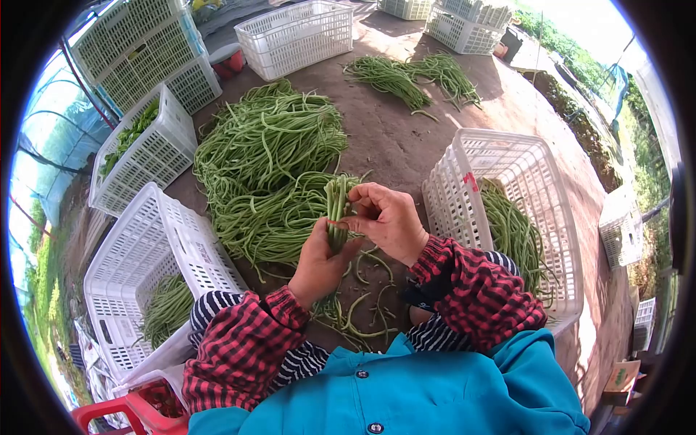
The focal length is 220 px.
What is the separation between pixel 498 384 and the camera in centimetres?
13.5

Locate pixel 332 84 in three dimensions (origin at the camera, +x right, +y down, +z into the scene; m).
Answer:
(-0.076, -0.673, 0.964)

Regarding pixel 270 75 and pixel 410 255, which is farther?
pixel 270 75

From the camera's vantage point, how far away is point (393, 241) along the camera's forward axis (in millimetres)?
257

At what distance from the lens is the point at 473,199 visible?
1.482ft

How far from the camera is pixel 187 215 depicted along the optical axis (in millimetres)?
584

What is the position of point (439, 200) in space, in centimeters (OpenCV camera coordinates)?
(28.4, -5.7, 65.0)

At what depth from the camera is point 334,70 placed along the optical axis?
100.8 centimetres

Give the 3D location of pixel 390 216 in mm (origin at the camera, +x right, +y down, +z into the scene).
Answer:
(49, -3, 255)

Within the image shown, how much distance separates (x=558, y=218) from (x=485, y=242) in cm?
39.9

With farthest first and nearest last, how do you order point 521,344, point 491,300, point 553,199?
point 553,199 > point 491,300 > point 521,344

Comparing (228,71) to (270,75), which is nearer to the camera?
(270,75)

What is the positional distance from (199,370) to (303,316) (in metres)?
0.166

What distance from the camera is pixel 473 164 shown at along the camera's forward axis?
2.148 feet

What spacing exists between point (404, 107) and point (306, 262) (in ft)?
3.022

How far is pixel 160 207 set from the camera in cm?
42.4

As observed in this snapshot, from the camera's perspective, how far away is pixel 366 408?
163 millimetres

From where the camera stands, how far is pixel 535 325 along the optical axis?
0.184 meters

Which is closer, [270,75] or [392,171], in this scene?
[392,171]

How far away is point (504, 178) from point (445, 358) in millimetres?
830

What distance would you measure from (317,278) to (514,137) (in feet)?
2.208

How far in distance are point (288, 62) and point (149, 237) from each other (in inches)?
42.07

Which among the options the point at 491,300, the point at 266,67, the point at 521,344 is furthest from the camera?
the point at 266,67
